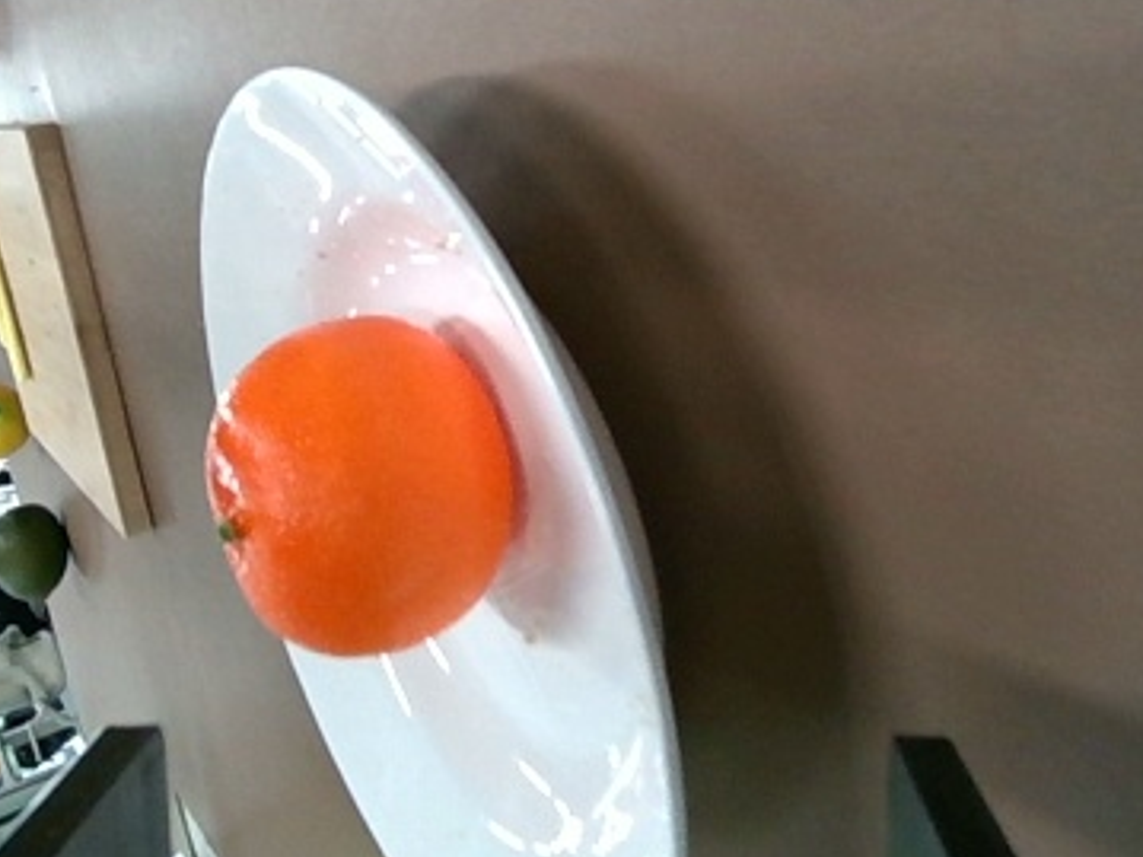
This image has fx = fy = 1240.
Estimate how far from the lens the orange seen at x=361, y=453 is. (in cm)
25.0 cm
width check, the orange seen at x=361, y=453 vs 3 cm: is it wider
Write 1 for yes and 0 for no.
1
